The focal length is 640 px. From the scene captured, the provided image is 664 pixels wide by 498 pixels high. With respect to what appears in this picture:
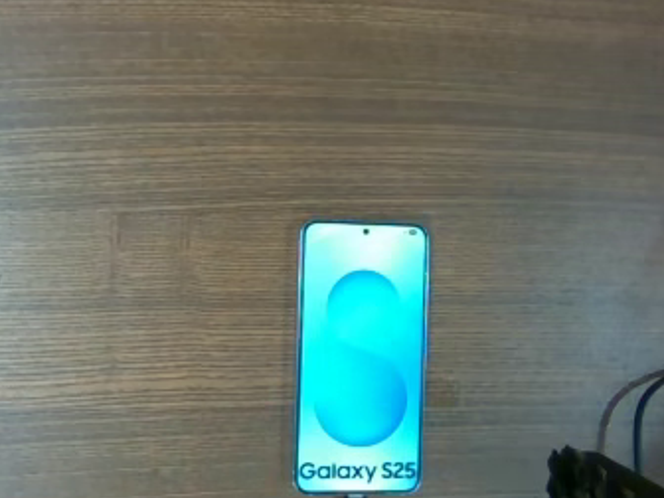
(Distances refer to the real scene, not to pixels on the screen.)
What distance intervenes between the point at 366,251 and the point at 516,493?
0.165 metres

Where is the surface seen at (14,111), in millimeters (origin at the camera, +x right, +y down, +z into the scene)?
(-165, -72, 318)

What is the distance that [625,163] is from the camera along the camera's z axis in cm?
39.7

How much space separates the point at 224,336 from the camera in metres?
0.340

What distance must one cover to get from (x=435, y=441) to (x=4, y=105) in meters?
0.296

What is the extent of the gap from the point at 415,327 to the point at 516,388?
2.89 inches

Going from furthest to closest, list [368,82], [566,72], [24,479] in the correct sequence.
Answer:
[566,72]
[368,82]
[24,479]

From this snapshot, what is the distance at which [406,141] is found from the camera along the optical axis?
0.366 meters

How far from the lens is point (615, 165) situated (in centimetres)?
39.6

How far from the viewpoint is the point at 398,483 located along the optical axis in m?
0.353

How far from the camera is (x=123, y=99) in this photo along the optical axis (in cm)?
33.1

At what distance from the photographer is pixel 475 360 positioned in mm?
372

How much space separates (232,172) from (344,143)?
6.5cm

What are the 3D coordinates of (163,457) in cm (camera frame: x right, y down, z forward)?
(-8.9, 11.0, 33.1)

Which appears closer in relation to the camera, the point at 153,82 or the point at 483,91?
the point at 153,82

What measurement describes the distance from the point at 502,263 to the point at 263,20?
7.54 inches

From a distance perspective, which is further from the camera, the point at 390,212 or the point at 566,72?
the point at 566,72

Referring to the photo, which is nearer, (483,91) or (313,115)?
(313,115)

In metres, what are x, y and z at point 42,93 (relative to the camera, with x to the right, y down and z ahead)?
(-0.151, -0.081, 0.321)

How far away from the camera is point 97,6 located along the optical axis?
32.9cm

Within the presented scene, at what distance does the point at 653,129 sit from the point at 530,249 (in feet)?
0.353

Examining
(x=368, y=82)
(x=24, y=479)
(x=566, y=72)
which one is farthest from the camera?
(x=566, y=72)

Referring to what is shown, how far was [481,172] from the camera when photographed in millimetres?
376
